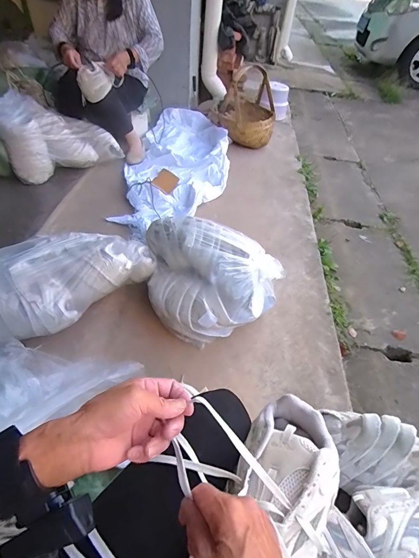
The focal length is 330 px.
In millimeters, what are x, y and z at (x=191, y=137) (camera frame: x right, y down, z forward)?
(-108, -846, 2000)

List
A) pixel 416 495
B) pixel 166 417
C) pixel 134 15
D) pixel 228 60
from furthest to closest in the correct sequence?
pixel 228 60 → pixel 134 15 → pixel 416 495 → pixel 166 417

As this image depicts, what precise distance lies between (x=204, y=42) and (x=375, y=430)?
8.405 ft

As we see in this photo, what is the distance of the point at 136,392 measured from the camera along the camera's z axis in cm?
29.4

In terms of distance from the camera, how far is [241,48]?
7.928 ft

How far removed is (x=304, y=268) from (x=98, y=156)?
3.819 feet

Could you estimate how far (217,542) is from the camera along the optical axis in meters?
0.246

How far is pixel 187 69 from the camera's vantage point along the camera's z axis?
1.930m

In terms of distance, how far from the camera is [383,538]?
1.895 feet

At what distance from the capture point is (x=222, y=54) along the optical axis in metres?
2.421

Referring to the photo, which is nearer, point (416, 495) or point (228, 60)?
point (416, 495)

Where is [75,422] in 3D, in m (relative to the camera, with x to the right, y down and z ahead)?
(-0.111, 0.119, 0.277)

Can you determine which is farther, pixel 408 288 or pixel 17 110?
pixel 17 110

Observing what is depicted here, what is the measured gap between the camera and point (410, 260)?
4.566 feet

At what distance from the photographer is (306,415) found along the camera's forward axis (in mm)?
414

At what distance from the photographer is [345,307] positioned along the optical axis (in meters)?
1.150

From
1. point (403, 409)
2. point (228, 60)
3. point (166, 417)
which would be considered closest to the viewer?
point (166, 417)

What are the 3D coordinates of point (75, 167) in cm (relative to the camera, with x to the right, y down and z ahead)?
(-65.6, -54.8, 164.0)

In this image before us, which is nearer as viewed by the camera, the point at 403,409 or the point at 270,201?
the point at 403,409

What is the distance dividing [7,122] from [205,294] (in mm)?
1464

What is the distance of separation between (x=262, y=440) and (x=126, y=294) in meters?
0.747

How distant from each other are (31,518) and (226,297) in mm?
660

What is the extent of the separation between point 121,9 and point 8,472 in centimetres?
190.2
